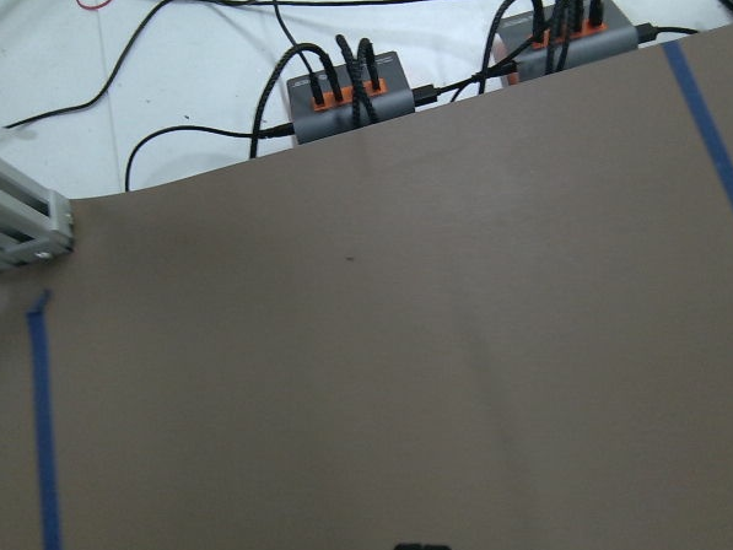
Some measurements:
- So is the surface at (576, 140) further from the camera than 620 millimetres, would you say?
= no
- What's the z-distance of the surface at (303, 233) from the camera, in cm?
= 33.2
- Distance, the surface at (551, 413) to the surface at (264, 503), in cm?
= 15.4
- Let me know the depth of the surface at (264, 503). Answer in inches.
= 11.5
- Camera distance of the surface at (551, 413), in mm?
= 289
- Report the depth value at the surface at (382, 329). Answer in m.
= 0.311
